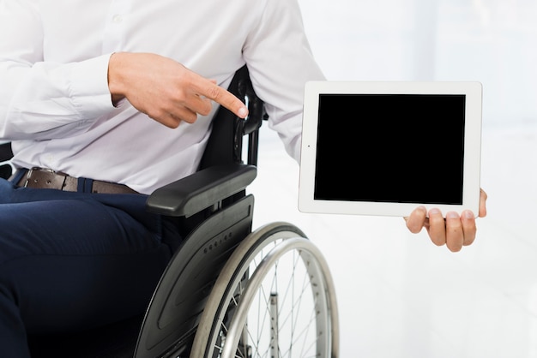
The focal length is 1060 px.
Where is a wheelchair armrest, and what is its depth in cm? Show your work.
Location: (201, 189)
Opposite edges: (147, 208), (256, 170)
Size in pixels = sqrt((256 - 147)^2 + (208 - 170)^2) = 115 px
True size ≈ 16.8 cm
Depth = focal length * true size / size in pixels = 1060 * 16.8 / 115 = 154.9 cm
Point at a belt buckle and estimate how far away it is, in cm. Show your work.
Location: (32, 171)
Opposite edges: (24, 181), (51, 169)
Size in pixels = sqrt((51 - 24)^2 + (181 - 169)^2) = 30 px
True size ≈ 5.0 cm
Depth = focal length * true size / size in pixels = 1060 * 5.0 / 30 = 176.7 cm
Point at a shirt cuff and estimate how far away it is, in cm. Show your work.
Location: (91, 86)
Opposite edges: (90, 117), (91, 58)
Size in pixels = sqrt((91 - 90)^2 + (117 - 58)^2) = 59 px
True size ≈ 8.9 cm
Depth = focal length * true size / size in pixels = 1060 * 8.9 / 59 = 159.9 cm
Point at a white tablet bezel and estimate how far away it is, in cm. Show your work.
Location: (389, 89)
Opposite edges: (302, 156), (480, 135)
Size in pixels = sqrt((480 - 302)^2 + (156 - 135)^2) = 179 px
True size ≈ 25.4 cm
Depth = focal length * true size / size in pixels = 1060 * 25.4 / 179 = 150.4 cm
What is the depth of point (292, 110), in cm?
182.1
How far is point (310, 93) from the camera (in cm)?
153.0
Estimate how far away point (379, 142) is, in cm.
150.5
